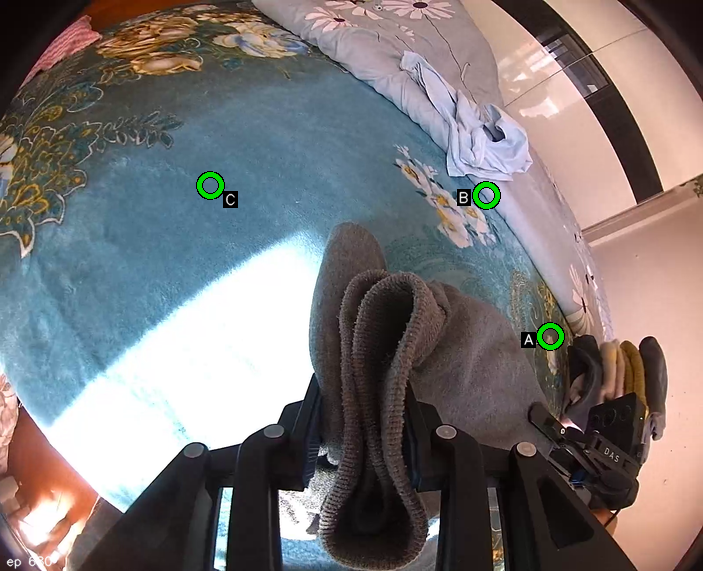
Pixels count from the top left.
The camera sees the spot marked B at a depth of 18.3 in.
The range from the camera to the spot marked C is 7.7 in.
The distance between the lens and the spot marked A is 18.8 in.
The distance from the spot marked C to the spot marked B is 19.2 in.
